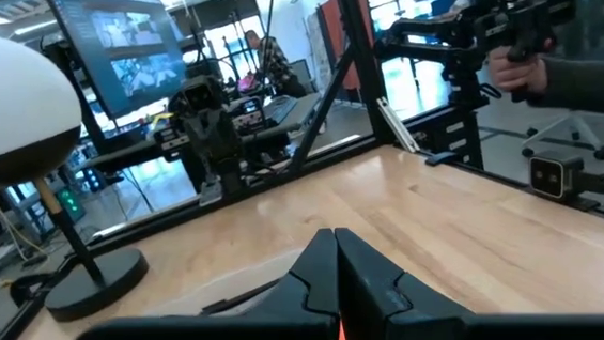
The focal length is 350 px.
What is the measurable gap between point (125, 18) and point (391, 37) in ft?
3.525

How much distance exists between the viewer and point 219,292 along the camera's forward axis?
1.397 feet

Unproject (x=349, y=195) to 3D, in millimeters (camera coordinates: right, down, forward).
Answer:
(84, 45, 623)

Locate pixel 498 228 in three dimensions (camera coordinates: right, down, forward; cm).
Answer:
(23.0, 6.8, 40.2)

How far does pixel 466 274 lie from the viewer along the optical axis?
0.352 meters

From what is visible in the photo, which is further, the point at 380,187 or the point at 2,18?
the point at 2,18

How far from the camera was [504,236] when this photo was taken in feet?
1.265

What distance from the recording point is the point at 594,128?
237.4 centimetres

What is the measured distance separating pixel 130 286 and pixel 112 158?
31.39 inches

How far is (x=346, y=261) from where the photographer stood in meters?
0.084

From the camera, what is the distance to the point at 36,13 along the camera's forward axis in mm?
4081

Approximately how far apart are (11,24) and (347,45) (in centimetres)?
501.2

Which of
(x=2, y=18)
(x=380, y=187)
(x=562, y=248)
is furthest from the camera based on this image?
(x=2, y=18)

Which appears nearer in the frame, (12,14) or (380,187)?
(380,187)

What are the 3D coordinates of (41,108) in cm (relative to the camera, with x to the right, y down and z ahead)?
(-34.9, -8.2, 45.7)

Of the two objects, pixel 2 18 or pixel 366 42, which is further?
pixel 2 18

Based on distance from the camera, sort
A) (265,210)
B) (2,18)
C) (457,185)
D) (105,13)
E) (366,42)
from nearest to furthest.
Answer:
(457,185) < (265,210) < (366,42) < (105,13) < (2,18)

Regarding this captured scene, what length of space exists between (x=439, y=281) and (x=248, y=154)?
77.3cm

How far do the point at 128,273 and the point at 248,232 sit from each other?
0.204 m

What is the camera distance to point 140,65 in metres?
1.361

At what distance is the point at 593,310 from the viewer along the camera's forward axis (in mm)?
274

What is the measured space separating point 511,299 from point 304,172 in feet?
1.777

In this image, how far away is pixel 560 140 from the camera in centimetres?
244.7
